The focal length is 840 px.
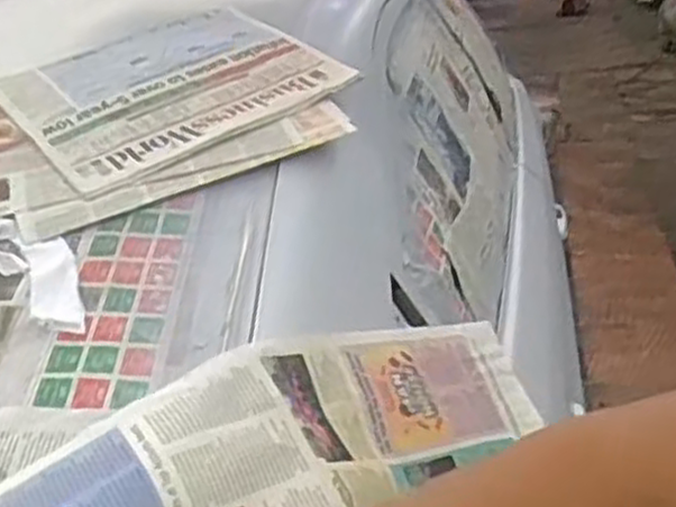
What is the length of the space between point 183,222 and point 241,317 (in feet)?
0.36

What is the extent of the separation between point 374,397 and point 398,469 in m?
0.06

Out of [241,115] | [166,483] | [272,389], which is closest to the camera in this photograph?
[166,483]

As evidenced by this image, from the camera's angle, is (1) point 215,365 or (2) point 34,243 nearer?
(1) point 215,365

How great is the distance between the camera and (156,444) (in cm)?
54.2

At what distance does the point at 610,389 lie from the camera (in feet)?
8.34

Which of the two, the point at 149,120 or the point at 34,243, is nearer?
the point at 34,243

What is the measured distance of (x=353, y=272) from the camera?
0.77 m

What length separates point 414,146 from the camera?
1.01 meters

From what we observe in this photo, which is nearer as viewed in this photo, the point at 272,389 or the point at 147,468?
the point at 147,468

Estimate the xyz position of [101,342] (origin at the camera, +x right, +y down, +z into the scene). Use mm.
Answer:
(-177, 66, 630)

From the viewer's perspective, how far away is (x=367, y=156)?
82.2 centimetres

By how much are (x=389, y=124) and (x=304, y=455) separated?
0.46 m

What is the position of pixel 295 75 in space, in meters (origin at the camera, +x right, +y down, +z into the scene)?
(-0.044, -0.185, 0.872)

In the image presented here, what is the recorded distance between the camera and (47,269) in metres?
0.68

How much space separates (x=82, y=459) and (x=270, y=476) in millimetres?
122

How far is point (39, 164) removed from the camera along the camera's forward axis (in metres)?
0.77

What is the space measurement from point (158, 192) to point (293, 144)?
0.439 ft

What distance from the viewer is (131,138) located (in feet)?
2.62

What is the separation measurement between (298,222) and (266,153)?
0.07 meters

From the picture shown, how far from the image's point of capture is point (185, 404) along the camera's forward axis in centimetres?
57.2

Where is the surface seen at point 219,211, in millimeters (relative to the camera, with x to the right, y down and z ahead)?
(-103, -36, 731)

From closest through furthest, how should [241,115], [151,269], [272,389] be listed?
1. [272,389]
2. [151,269]
3. [241,115]
